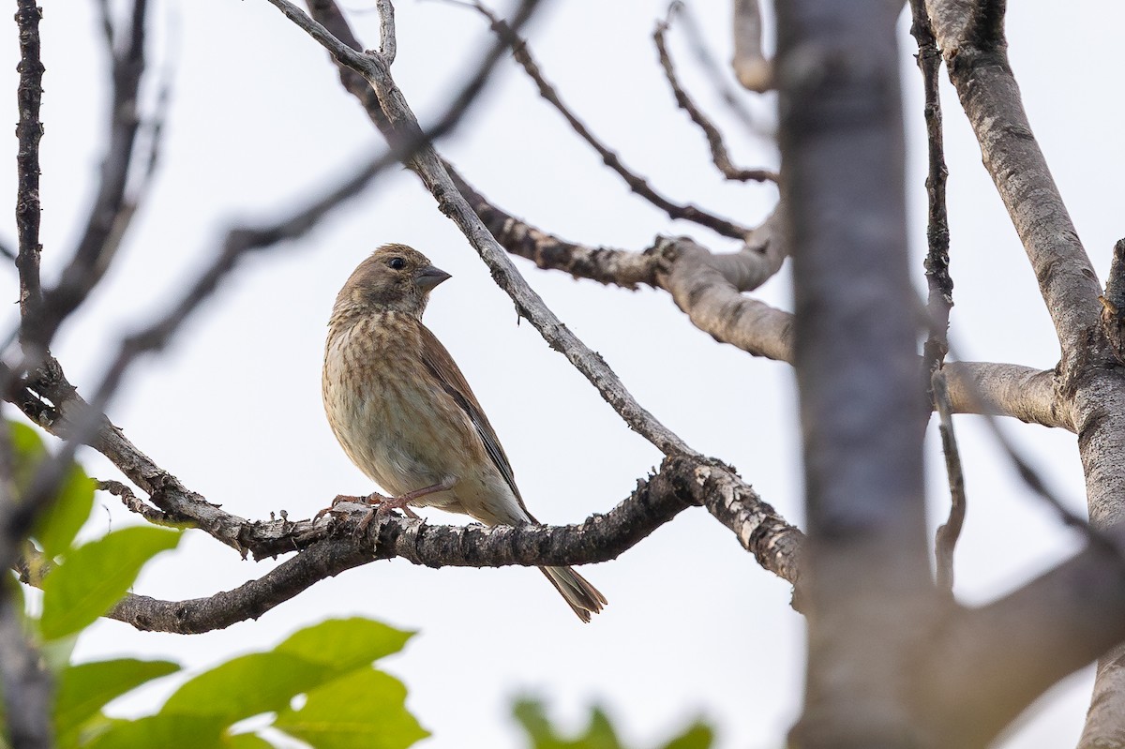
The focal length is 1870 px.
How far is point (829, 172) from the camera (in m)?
0.450
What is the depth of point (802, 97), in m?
0.452
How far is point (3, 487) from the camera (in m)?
0.476
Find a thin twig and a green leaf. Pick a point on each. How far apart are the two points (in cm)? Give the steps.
Thin twig: at (956, 487), depth ≈ 56.5 cm
Green leaf: at (286, 669), depth ≈ 52.3 cm
Offset in the image plane ≈ 20.2 cm
Depth offset = 56.5 − 52.3 = 4.2 cm
Total distance = √(offset in the image plane² + depth offset²) = √(20.2² + 4.2²) = 20.6 cm
